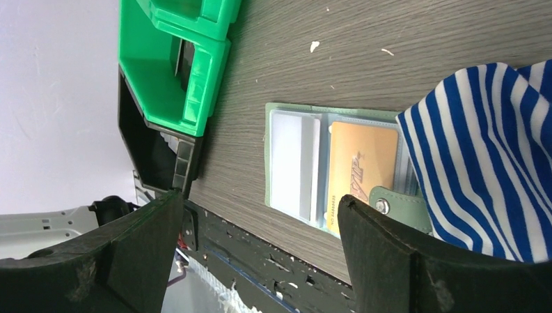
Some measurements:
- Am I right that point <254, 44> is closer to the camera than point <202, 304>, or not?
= yes
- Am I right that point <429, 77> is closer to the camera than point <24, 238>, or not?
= yes
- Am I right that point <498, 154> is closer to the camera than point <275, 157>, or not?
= yes
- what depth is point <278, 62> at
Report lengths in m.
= 0.274
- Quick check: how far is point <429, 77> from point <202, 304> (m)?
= 0.502
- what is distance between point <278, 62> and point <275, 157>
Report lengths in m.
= 0.086
